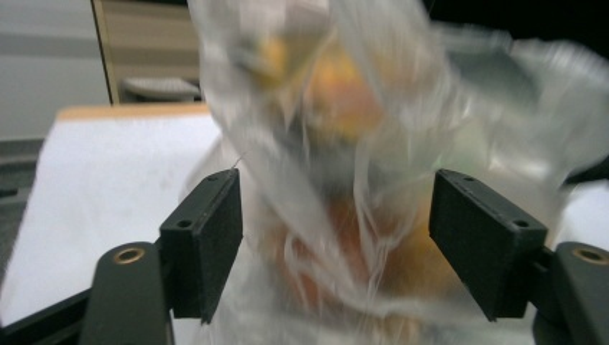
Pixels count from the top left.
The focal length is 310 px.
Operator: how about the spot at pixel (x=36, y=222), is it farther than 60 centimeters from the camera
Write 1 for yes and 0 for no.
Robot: 0
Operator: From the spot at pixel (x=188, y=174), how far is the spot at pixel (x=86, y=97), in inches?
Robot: About 47.1 inches.
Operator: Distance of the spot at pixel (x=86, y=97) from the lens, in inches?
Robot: About 49.3 inches.
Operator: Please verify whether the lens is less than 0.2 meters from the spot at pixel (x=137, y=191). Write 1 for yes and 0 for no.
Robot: 0
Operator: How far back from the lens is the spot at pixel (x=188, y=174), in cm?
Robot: About 36.9 centimeters.
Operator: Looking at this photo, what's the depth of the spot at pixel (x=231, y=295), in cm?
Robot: About 23.7 centimeters.
